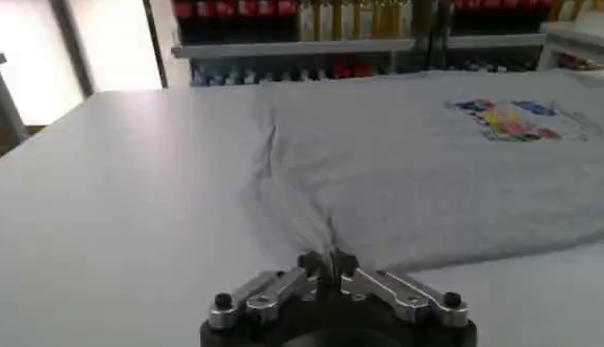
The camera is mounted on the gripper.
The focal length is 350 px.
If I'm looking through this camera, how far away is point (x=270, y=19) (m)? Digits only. 1.21
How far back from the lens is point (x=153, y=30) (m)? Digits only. 1.13
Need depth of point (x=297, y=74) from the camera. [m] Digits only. 1.36
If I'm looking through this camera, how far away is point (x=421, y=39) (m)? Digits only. 1.27
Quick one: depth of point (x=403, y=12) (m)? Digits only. 1.24
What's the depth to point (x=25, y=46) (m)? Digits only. 1.82
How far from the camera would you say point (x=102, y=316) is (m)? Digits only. 0.19
